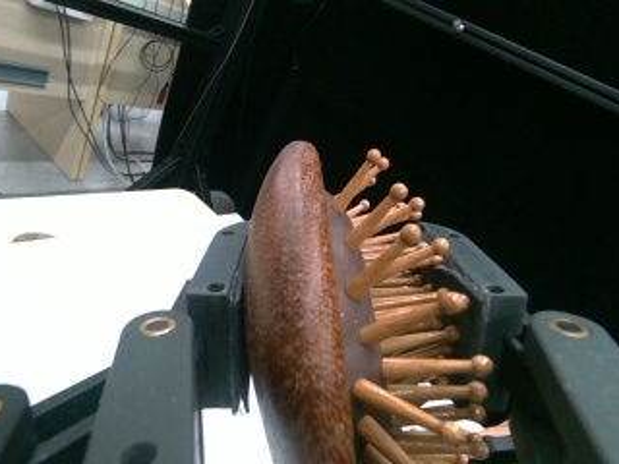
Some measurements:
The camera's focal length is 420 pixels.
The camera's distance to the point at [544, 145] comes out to 987 mm.
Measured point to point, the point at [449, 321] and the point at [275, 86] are 1419 mm apart.
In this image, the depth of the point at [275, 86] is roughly 1407 mm.
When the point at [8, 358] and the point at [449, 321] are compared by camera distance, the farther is the point at [8, 358].
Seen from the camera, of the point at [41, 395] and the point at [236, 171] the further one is the point at [236, 171].
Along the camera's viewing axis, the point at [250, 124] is 1452 mm out.
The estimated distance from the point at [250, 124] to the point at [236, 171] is 191 mm.
